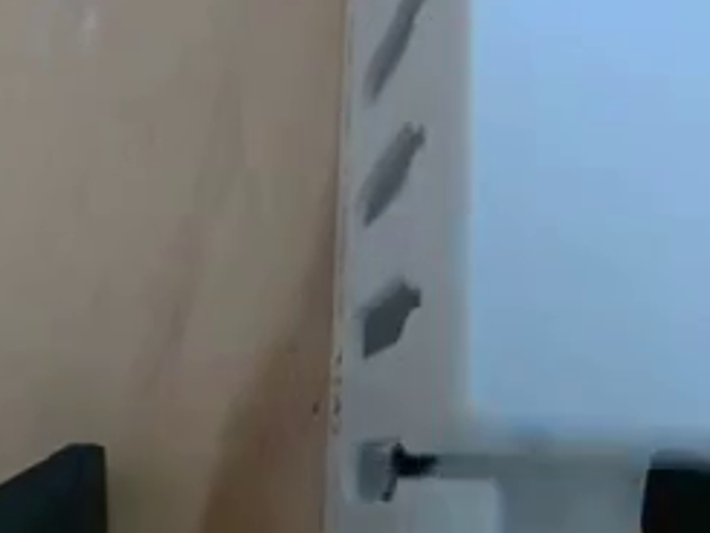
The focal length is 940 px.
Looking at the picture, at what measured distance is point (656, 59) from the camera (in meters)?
0.081

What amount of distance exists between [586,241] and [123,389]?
0.193 feet

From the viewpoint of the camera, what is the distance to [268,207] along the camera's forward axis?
11.8 centimetres

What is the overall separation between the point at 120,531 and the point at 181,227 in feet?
0.122

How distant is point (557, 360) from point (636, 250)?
11 mm

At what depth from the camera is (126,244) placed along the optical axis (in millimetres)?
113

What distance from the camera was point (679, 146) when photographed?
0.260 feet

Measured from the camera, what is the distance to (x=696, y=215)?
0.257 feet

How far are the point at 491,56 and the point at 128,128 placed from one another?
0.054 metres

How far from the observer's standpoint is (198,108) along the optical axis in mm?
118

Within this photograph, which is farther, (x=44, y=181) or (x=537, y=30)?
(x=44, y=181)

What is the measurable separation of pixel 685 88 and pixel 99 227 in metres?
0.067

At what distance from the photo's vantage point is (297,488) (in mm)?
112

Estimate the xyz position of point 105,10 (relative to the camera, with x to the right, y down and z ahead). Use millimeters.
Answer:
(-32, -32, 118)

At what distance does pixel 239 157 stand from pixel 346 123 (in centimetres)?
1.4

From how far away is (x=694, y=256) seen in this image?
0.254 feet

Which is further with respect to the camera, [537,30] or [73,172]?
[73,172]

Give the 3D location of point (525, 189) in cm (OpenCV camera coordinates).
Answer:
(1.3, -0.6, 7.6)

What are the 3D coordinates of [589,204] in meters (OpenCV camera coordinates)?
(0.018, -0.005, 0.077)

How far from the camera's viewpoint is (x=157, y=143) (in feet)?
0.382
